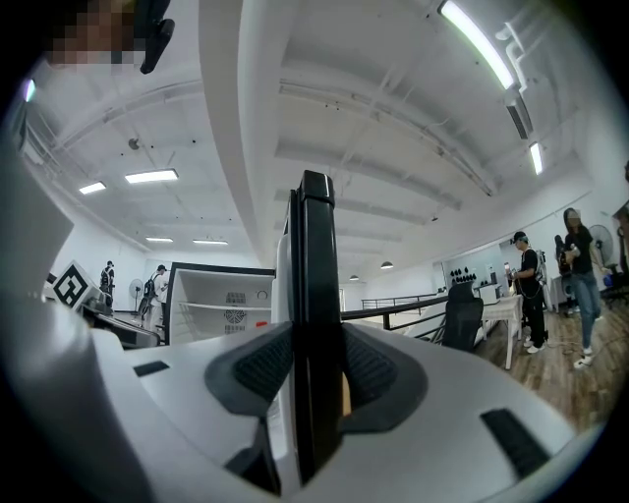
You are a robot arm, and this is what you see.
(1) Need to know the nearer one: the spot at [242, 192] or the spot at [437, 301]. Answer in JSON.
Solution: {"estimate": "spot at [242, 192]"}
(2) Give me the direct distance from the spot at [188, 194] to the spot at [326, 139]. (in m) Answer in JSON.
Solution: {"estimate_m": 3.94}
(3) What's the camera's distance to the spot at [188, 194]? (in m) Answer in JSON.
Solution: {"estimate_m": 3.24}
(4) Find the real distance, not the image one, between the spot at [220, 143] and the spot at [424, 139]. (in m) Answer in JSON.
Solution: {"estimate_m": 2.97}
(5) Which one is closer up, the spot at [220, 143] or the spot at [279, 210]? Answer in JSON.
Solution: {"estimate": "spot at [220, 143]"}
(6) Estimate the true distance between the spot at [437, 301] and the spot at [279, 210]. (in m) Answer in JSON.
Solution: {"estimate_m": 4.31}
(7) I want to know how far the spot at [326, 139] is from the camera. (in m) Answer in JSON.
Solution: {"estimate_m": 2.25}
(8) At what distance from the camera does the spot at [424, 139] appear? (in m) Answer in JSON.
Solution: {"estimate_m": 1.86}
